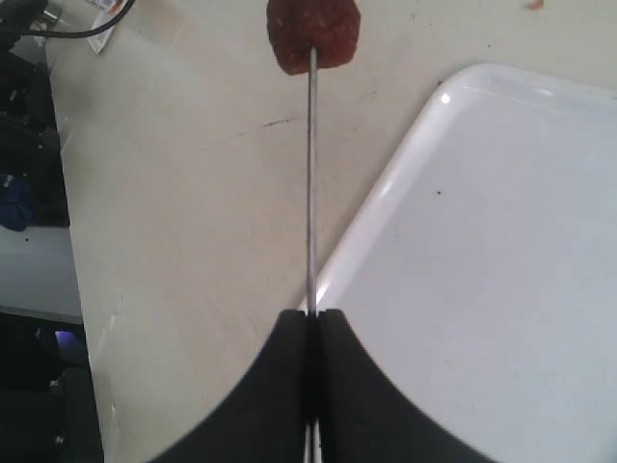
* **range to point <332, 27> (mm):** 115
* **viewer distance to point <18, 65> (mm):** 1326
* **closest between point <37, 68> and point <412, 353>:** point <412, 353>
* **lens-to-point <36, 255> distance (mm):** 1164
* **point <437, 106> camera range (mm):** 285
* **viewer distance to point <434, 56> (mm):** 311
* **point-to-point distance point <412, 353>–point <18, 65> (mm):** 1455
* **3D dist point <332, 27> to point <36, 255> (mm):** 1250
